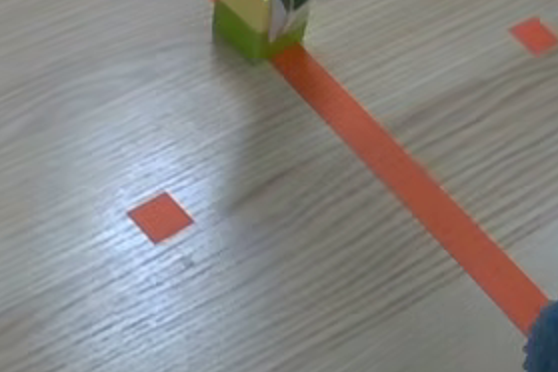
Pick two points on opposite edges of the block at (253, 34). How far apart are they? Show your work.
Real size ≈ 3.9 cm
Opposite edges: (214, 25), (293, 44)
Size in pixels = √((293 − 214)² + (44 − 25)²) = 81 px
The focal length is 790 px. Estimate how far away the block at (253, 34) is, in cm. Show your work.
Distance = focal length × real size ÷ size in pixels = 790 × 3.9 ÷ 81 = 38.0 cm
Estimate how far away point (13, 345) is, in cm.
29.4
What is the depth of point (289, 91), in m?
0.360
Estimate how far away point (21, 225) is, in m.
0.320
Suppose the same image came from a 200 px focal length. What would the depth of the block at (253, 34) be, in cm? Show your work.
Distance = focal length × real size ÷ size in pixels = 200 × 3.9 ÷ 81 = 9.6 cm
